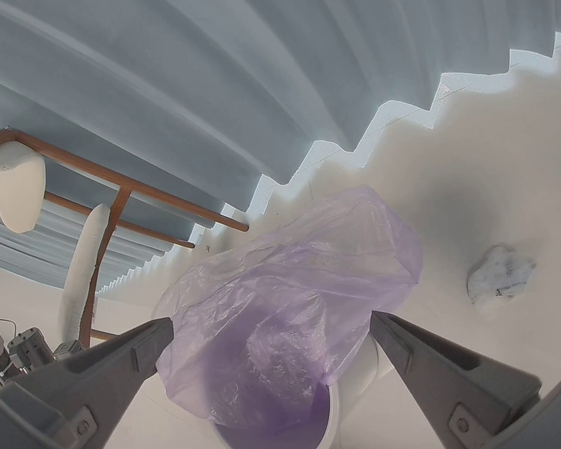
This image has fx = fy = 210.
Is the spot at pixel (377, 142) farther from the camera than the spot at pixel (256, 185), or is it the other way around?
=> The spot at pixel (256, 185).
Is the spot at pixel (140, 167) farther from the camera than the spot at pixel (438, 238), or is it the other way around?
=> The spot at pixel (140, 167).
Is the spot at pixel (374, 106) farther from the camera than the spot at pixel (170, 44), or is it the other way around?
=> The spot at pixel (374, 106).
